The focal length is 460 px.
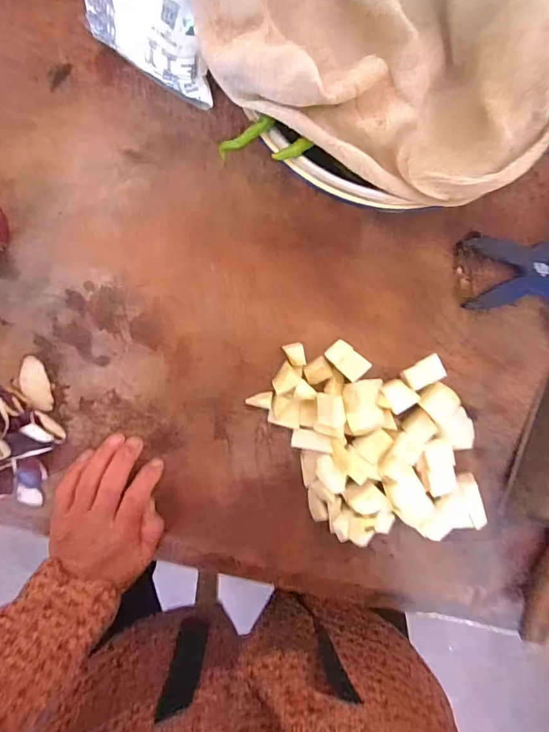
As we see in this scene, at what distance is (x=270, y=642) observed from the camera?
1.711 ft

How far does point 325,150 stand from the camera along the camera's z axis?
1.047ft

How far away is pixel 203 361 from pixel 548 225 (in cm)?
34.6

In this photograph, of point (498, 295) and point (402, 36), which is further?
point (498, 295)

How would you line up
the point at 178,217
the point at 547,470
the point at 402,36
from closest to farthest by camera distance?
the point at 402,36 → the point at 178,217 → the point at 547,470

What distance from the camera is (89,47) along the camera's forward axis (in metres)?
0.376

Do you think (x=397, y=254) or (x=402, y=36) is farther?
(x=397, y=254)

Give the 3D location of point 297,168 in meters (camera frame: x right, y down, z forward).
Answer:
(0.017, -0.142, 0.328)

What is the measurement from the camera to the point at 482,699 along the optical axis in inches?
45.84

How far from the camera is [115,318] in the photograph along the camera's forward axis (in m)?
0.419

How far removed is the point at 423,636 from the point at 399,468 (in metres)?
1.029

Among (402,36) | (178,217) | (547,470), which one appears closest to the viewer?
(402,36)

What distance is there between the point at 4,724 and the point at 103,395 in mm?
232

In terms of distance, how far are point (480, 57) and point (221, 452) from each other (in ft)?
1.246

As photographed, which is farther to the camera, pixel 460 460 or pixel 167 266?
pixel 460 460

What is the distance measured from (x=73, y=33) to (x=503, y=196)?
1.279ft

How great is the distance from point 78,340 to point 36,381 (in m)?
0.049

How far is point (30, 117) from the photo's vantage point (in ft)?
1.254

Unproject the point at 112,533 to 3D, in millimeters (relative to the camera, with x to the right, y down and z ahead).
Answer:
(-132, 138, 403)

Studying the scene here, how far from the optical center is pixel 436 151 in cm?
35.3

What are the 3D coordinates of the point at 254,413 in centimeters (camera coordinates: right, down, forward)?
(-1.6, 4.3, 43.2)

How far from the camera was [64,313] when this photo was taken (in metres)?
0.416

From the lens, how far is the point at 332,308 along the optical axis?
41.2 centimetres
